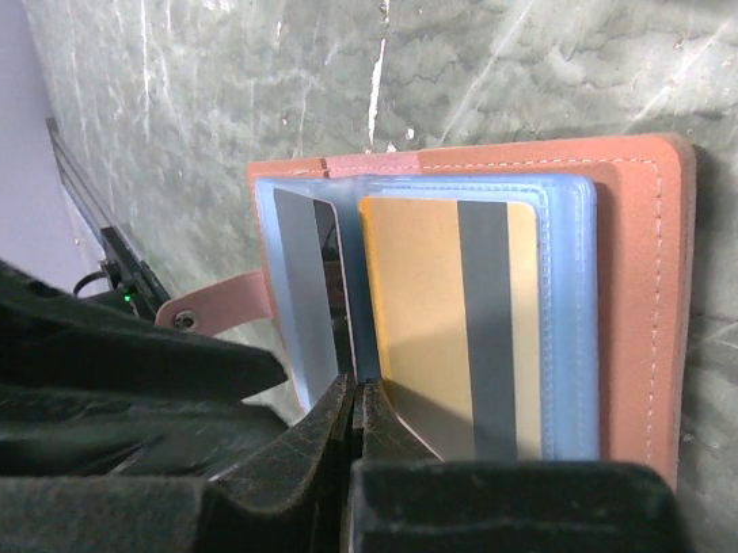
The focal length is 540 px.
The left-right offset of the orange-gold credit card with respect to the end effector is 0.02 m to the right.
